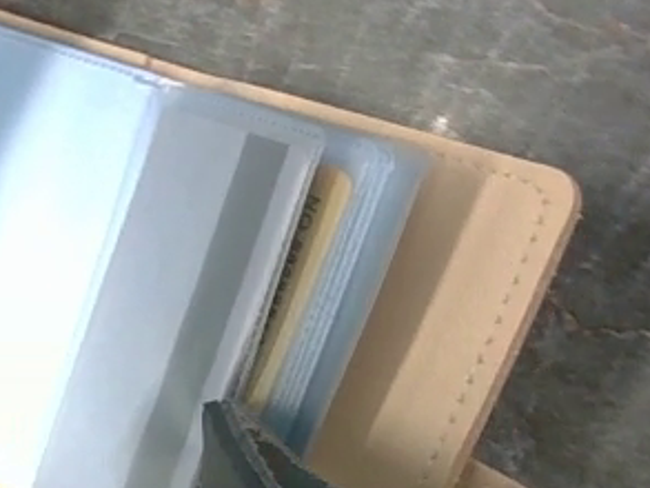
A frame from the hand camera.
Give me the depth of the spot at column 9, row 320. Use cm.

19.5

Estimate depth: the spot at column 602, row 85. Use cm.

16.9

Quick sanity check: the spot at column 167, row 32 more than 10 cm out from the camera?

yep

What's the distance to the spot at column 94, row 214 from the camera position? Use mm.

186

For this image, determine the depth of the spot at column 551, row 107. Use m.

0.171

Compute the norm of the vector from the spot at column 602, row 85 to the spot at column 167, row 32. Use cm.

8.3

